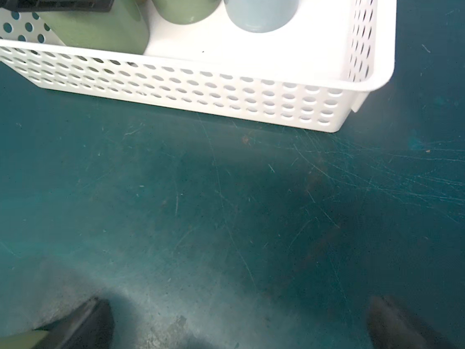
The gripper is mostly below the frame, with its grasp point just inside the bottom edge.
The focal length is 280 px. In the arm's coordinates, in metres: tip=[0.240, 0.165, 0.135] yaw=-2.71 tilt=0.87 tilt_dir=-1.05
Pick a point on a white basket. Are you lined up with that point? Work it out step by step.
White basket: at (180, 87)
Spot straight below the gripper: (254, 304)
Error right in the picture: about -0.055 m
Error up in the picture: about 0.154 m
Picture right, in the arm's axes = (cos(yaw), sin(yaw)) = (cos(-2.71), sin(-2.71)) = (-0.908, -0.418)
Picture up, in the arm's axes = (-sin(yaw), cos(yaw)) = (0.418, -0.908)
Move = error right * picture right + error up * picture up = -0.055 * (-0.908, -0.418) + 0.154 * (0.418, -0.908) = (0.114, -0.117) m
Goal = tip + move = (0.240, 0.165) + (0.114, -0.117) = (0.354, 0.048) m
Length of the move = sqrt(0.114^2 + (-0.117)^2) = 0.163 m
Lined up (within 0.02 m)? 0.163 >= 0.02, so no
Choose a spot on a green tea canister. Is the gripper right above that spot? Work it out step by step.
Green tea canister: at (99, 18)
Spot straight below the gripper: (254, 304)
Error right in the picture: about -0.127 m
Error up in the picture: about 0.214 m
Picture right, in the arm's axes = (cos(yaw), sin(yaw)) = (cos(-2.71), sin(-2.71)) = (-0.908, -0.418)
Picture up, in the arm's axes = (-sin(yaw), cos(yaw)) = (0.418, -0.908)
Move = error right * picture right + error up * picture up = -0.127 * (-0.908, -0.418) + 0.214 * (0.418, -0.908) = (0.205, -0.141) m
Goal = tip + move = (0.240, 0.165) + (0.205, -0.141) = (0.445, 0.024) m
Length of the move = sqrt(0.205^2 + (-0.141)^2) = 0.249 m
Lined up (within 0.02 m)? 0.249 >= 0.02, so no
